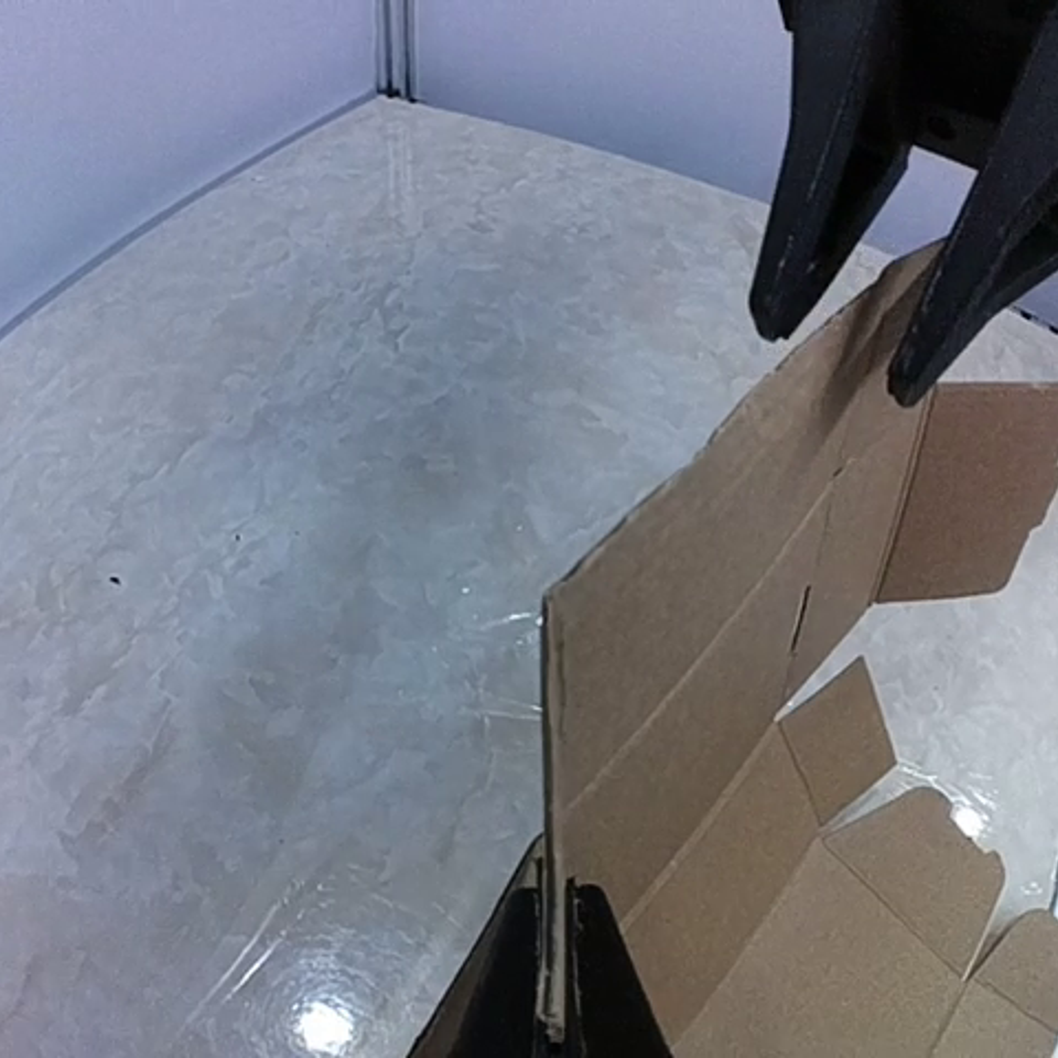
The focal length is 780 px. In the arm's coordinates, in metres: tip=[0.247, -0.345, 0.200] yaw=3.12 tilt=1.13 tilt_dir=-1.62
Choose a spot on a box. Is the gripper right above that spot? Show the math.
Box: pixel (702, 909)
Spot straight below the gripper: (520, 1004)
Offset right in the picture ≈ 0.067 m
Offset up in the picture ≈ 0.032 m
Picture right, in the arm's axes = (cos(yaw), sin(yaw)) = (cos(3.12), sin(3.12)) = (-1.000, 0.022)
Picture up, in the arm's axes = (-sin(yaw), cos(yaw)) = (-0.022, -1.000)
Move = offset right × picture right + offset up × picture up = 0.067 × (-1.000, 0.022) + 0.032 × (-0.022, -1.000) = (-0.068, -0.031) m
New position = tip + move = (0.247, -0.345) + (-0.068, -0.031) = (0.179, -0.376) m
Length of the move = √((-0.068)² + (-0.031)²) = 0.075 m
Lined up (within 0.02 m)? 0.075 ≥ 0.02, so no
